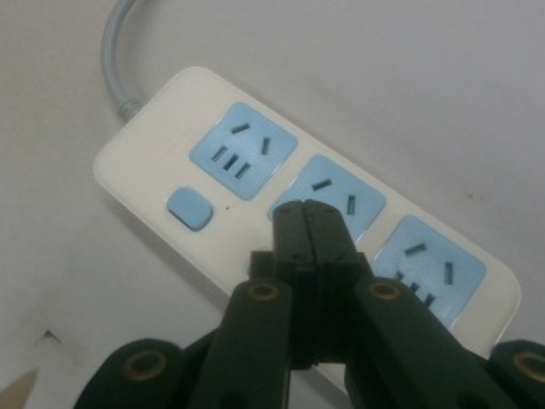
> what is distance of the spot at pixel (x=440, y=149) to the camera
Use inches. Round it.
7 in
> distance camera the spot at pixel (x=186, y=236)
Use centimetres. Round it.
14 cm
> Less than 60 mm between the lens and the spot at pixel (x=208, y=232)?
no
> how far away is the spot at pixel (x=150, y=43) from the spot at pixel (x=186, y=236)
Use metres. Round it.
0.13 m
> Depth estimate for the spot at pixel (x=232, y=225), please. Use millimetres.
142 mm
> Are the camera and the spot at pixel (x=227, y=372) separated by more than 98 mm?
no
